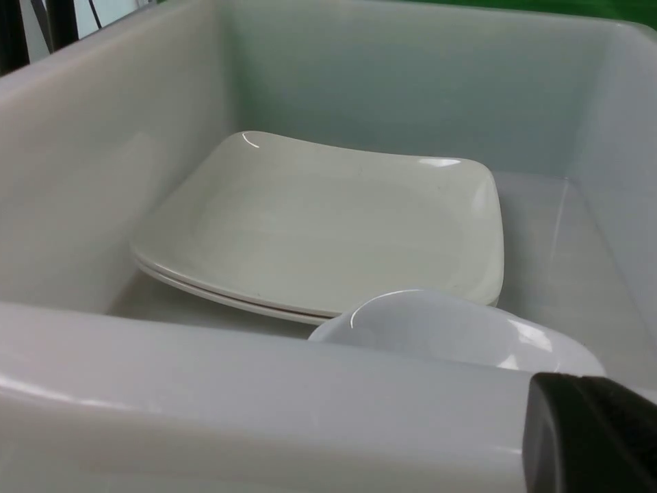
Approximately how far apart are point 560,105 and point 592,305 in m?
0.24

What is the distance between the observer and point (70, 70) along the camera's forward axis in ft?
1.17

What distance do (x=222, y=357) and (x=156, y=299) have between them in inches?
10.71

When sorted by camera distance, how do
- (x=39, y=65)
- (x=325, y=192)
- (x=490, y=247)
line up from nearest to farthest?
(x=39, y=65) → (x=490, y=247) → (x=325, y=192)

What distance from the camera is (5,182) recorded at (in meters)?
0.30

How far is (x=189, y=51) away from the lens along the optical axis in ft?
1.71

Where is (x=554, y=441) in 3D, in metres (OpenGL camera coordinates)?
(0.032, -0.027, -0.086)

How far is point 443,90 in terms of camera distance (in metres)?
0.59

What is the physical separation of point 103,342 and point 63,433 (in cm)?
2.3

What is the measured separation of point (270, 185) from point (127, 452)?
1.310ft

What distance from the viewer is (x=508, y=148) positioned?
612 mm

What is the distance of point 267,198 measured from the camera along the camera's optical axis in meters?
0.51

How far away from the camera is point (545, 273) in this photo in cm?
45.7

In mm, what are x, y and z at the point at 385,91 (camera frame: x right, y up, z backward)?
(56, 151, -603)

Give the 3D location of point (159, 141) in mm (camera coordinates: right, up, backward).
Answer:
(-127, 80, -473)

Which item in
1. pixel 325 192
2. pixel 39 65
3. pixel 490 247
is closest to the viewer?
pixel 39 65

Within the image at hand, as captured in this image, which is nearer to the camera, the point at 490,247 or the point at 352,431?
the point at 352,431

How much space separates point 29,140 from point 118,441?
0.23 metres

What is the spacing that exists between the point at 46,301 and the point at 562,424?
31.1cm

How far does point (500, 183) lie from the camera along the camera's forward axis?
1.954 ft

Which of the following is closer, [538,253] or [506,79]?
[538,253]

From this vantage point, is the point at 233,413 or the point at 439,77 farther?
the point at 439,77

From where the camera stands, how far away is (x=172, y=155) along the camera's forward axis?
499 mm
